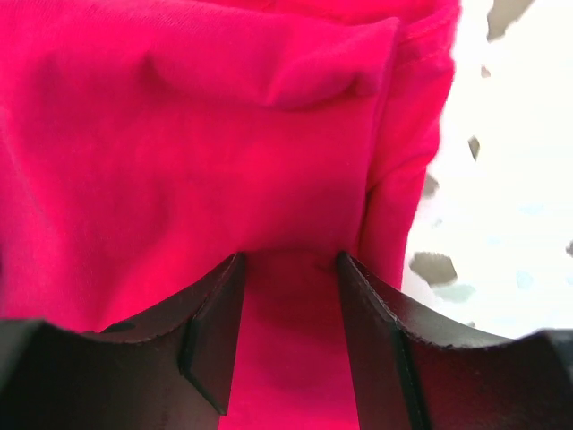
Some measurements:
Between pixel <398, 327> and pixel <537, 216>, the one lying at greater depth is pixel <537, 216>.
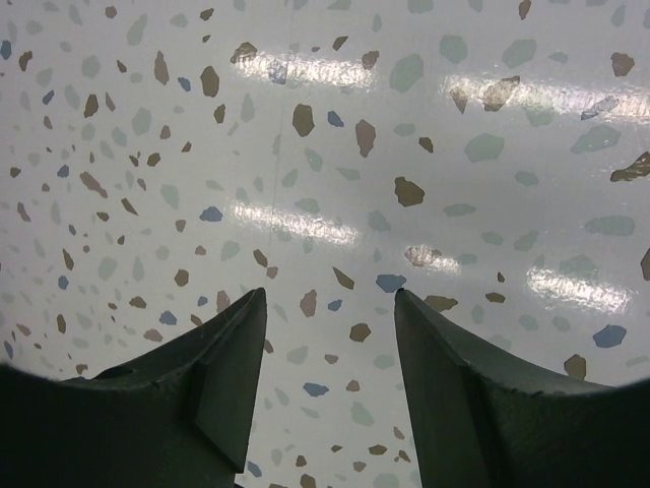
Between pixel <123, 379> and pixel <138, 196>, the one lying at greater depth is pixel <138, 196>.
